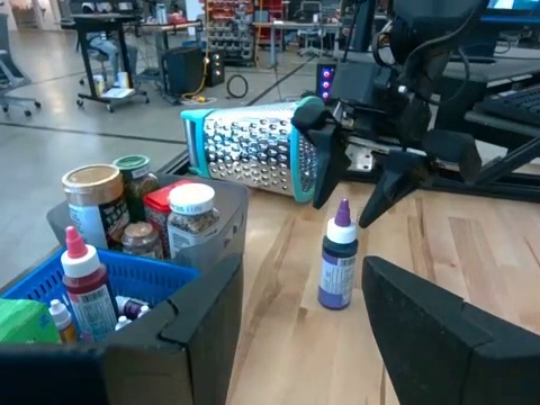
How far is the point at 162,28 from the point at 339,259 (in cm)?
466.1

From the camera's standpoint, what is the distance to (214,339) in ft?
0.24

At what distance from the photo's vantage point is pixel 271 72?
192.92 inches

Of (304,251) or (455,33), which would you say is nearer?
(455,33)

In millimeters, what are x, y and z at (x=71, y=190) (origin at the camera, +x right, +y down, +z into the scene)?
(-204, -12, 373)

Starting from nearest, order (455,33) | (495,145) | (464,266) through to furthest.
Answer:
(455,33), (464,266), (495,145)

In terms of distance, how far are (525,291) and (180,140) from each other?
10.081ft

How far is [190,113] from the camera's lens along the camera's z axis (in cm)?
61.9

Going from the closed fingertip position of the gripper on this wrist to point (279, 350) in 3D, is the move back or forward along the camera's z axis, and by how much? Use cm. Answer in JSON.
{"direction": "forward", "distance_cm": 22.5}

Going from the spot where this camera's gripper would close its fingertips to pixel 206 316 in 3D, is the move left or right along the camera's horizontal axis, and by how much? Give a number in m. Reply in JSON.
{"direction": "left", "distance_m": 0.022}

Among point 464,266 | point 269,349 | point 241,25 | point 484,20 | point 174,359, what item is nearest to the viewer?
point 174,359

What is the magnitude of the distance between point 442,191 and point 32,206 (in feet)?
7.85

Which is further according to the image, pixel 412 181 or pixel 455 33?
pixel 412 181

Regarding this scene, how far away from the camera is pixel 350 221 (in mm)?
342

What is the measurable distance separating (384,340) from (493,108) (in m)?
0.84

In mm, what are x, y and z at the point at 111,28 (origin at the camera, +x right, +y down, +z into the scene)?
(-1573, -1728, 3616)

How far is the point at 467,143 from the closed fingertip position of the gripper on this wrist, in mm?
244

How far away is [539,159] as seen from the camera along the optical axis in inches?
28.51

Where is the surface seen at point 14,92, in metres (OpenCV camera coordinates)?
(-3.019, -1.293, 4.273)

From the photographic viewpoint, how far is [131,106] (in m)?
4.12

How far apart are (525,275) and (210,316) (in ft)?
1.57

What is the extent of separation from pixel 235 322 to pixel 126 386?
0.05 meters

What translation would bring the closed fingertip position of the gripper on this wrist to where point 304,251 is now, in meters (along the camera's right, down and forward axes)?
(0.033, 0.043, 0.358)

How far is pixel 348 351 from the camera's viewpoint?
33.3 centimetres

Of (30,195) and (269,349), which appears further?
(30,195)

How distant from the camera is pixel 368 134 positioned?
359mm

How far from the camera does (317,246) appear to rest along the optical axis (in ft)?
1.56
